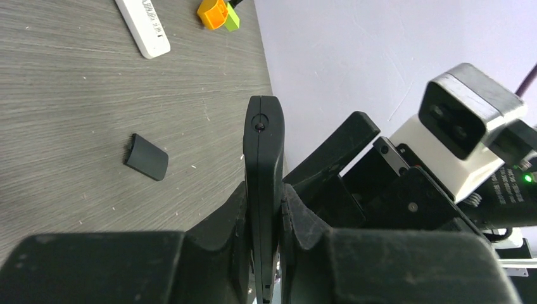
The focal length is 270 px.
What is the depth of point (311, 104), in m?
0.799
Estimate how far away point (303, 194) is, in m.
0.200
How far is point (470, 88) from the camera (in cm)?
14.3
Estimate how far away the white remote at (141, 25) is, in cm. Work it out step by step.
Real span ≈ 3.9 cm
Edge pixels: (130, 31), (158, 18)
Span in the image = √((158 - 130)² + (31 - 18)²) = 31 px
Depth = focal length × real span / span in the image = 270 × 3.9 / 31 = 34.0 cm
